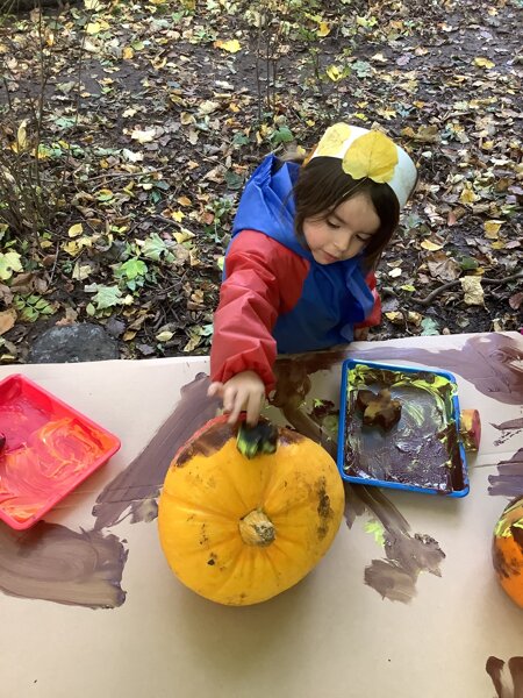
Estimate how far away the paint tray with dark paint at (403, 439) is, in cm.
112.7
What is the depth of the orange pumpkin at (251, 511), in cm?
85.4
